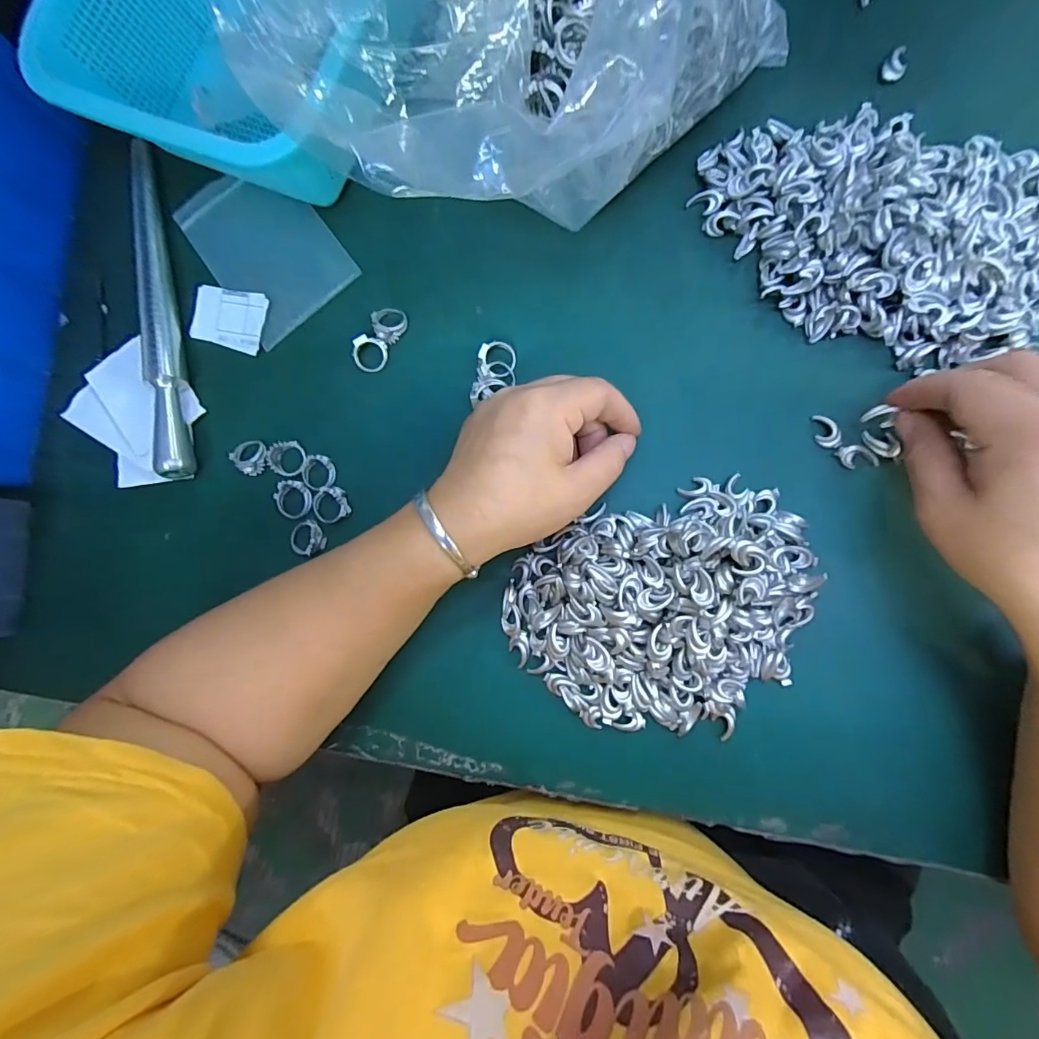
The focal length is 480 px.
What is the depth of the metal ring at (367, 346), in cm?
29.9
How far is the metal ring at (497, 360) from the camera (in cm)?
28.8
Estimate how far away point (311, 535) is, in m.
0.293
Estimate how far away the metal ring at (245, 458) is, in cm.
30.5
